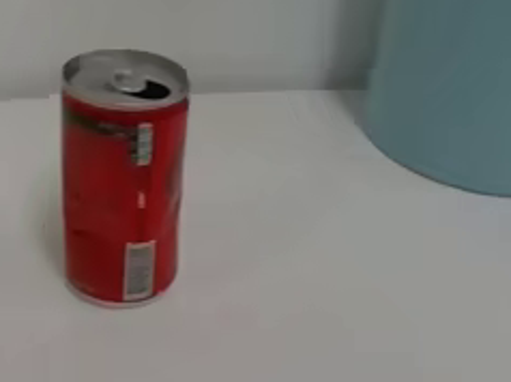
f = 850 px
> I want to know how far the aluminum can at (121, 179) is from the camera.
about 339 mm
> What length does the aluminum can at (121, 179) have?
about 110 mm
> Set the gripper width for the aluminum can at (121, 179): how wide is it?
about 51 mm
